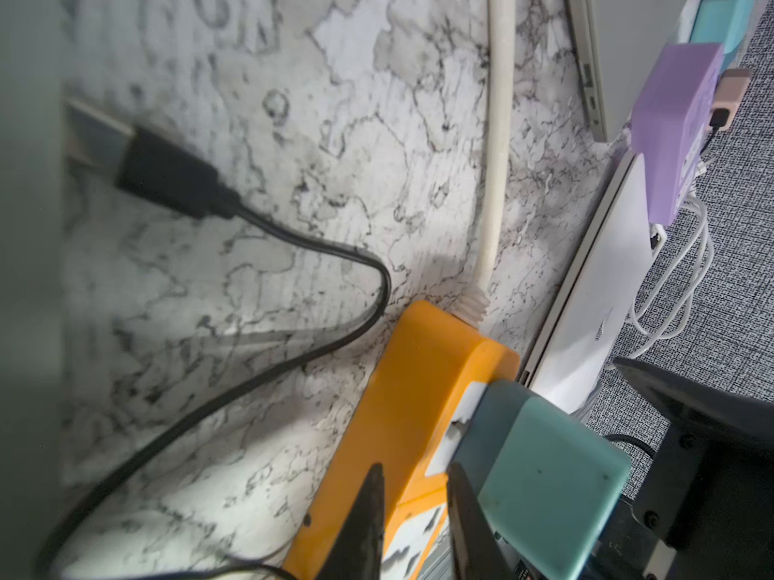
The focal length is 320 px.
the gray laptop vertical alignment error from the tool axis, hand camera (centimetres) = up by 11.9
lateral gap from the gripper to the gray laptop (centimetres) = right by 8.8
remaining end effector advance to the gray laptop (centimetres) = 10.1
